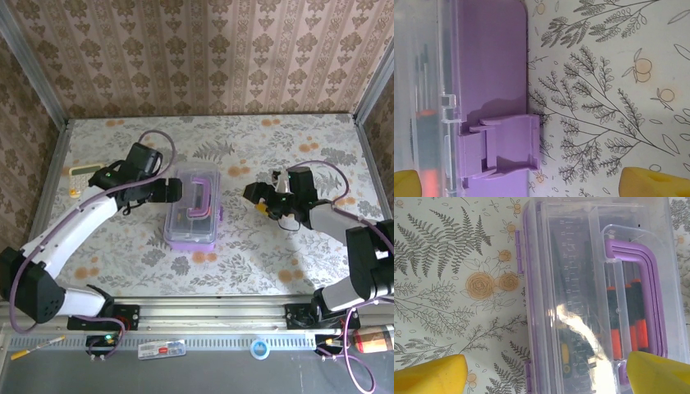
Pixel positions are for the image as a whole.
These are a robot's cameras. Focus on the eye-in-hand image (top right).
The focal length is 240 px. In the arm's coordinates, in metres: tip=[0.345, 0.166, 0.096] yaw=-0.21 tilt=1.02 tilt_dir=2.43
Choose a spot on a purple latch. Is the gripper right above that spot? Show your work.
Purple latch: at (503, 147)
Where the gripper would land: (634, 145)
Gap right in the image ≈ -0.079 m
Gap up in the image ≈ -0.011 m
Image right, in the arm's axes = (cos(yaw), sin(yaw)) = (cos(-0.21), sin(-0.21)) = (0.978, -0.208)
Image up, in the arm's axes = (-sin(yaw), cos(yaw)) = (0.208, 0.978)
Move = gap right × image right + gap up × image up = -0.079 × (0.978, -0.208) + (-0.011) × (0.208, 0.978) = (-0.080, 0.006) m
Goal = tip + move = (0.345, 0.166) + (-0.080, 0.006) = (0.265, 0.172) m
Length of the move = √((-0.080)² + 0.006²) = 0.080 m
Lined up (within 0.02 m)? 0.080 ≥ 0.02, so no
